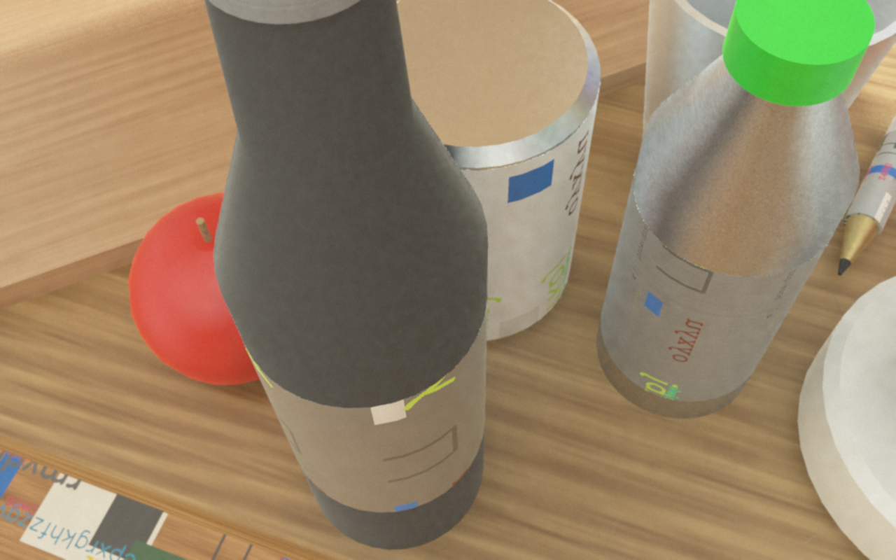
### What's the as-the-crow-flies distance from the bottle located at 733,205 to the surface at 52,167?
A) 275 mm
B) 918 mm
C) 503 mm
A

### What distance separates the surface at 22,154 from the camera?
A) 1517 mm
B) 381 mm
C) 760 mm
B

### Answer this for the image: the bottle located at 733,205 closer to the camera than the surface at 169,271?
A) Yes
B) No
A

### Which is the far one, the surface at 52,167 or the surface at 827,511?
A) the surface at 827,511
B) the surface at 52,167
B

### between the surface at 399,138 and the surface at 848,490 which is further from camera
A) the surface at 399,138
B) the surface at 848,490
B

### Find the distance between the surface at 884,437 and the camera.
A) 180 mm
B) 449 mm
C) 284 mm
C

